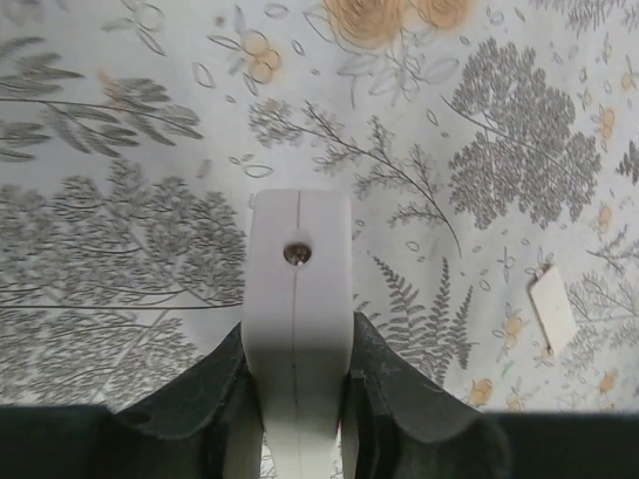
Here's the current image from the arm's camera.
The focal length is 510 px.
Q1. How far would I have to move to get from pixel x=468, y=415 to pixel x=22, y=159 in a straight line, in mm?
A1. 147 mm

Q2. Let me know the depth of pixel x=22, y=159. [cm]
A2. 15.4 cm

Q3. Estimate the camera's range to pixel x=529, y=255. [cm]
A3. 28.6 cm

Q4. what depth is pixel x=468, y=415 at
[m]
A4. 0.077 m

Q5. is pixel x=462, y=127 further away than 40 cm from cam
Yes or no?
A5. no

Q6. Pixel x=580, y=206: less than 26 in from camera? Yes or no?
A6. yes

